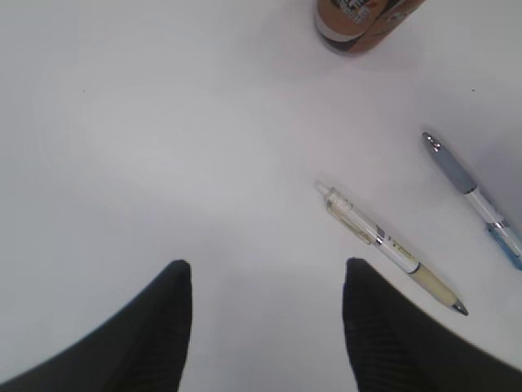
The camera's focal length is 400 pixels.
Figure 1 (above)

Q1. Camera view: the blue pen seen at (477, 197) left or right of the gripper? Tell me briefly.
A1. Right, I think.

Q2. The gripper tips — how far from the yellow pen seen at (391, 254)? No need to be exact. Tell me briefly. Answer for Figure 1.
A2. The fingertips are 0.19m from the yellow pen seen at (391, 254).

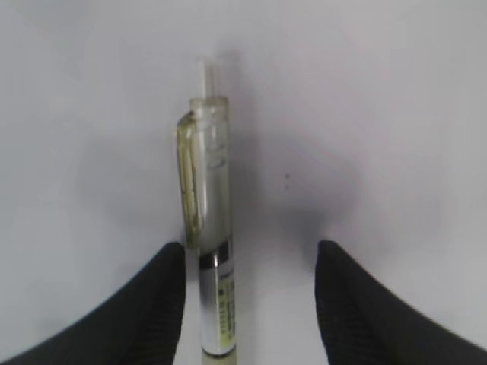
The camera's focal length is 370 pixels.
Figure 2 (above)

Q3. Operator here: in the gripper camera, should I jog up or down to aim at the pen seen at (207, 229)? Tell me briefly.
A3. Move up in the image.

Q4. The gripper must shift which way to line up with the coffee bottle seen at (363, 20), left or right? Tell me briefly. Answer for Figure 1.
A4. My answer: right.

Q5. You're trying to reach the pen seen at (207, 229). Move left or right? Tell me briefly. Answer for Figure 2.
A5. My answer: left.

